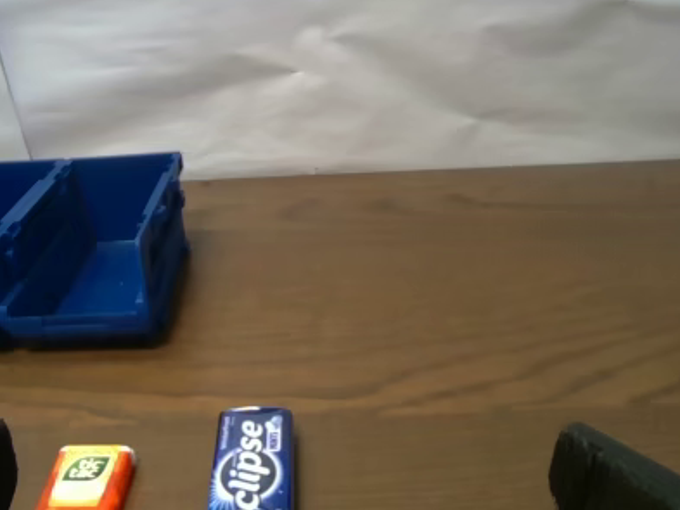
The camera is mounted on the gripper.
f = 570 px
(1) Measured against the dark blue candy pack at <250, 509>, does the blue tray at <16, 249> sit left or right in the frame?
Solution: left
(2) Image-space vertical direction of the dark blue candy pack relative to the blue tray at <16, 249>: up or down?
Solution: down
(3) to bring the dark blue candy pack to the blue tray at <16, 249>, closer to camera or farther from camera?
Solution: farther
